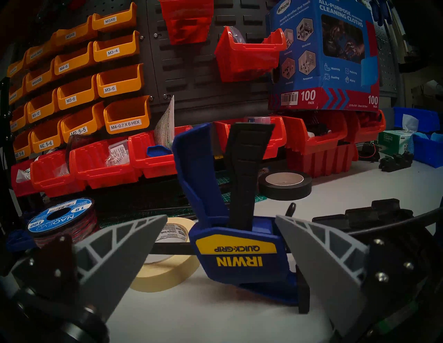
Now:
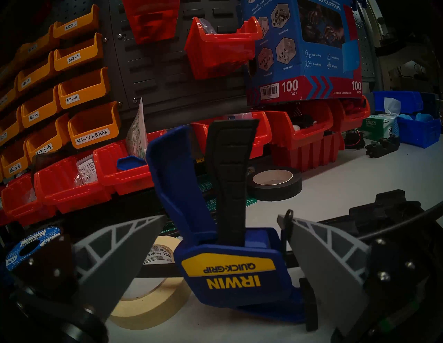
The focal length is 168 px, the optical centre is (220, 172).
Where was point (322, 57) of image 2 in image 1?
[340, 71]
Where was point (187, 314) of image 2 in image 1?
[193, 283]
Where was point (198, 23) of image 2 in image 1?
[229, 32]
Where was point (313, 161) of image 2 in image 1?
[326, 168]
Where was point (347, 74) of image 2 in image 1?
[364, 88]
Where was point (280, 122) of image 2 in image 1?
[296, 128]
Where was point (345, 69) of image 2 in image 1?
[362, 84]
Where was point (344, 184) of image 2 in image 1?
[352, 193]
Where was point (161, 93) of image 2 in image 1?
[189, 92]
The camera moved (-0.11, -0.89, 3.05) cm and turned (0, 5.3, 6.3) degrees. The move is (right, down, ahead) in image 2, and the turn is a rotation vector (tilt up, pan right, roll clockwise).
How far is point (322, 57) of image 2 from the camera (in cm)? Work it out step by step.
Same point in image 1: (340, 71)
Lens distortion: too large to triangulate
Depth by eye ≈ 23.3 cm
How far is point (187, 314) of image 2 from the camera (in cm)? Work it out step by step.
Same point in image 1: (193, 283)
Lens distortion: too large to triangulate
Depth by eye ≈ 13.8 cm
